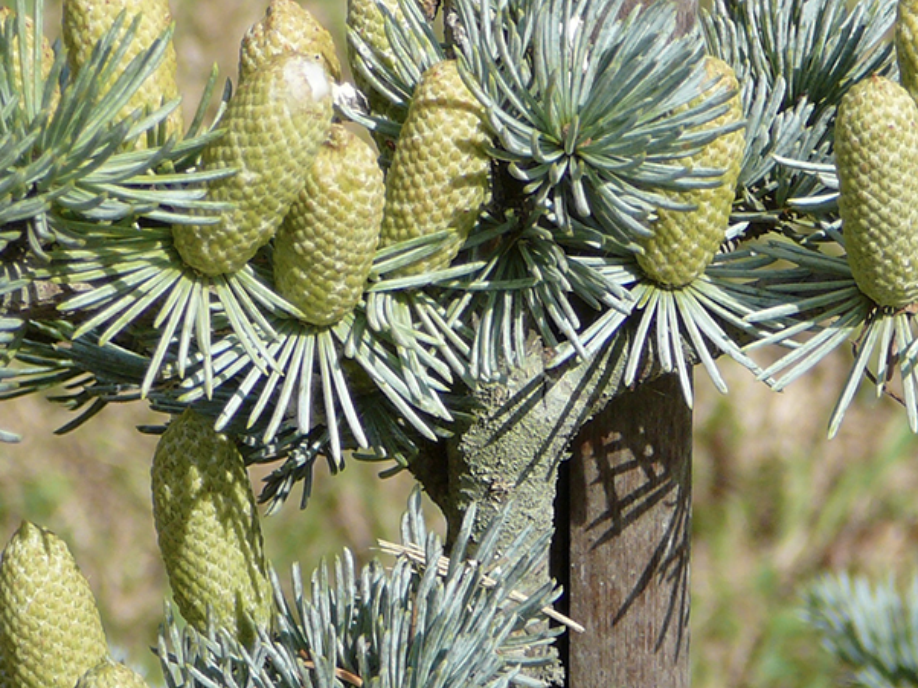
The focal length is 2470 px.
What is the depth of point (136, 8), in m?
0.623
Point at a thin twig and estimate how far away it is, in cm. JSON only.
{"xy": [482, 577], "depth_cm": 67.9}
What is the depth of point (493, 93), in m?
0.623
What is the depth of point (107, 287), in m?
0.598
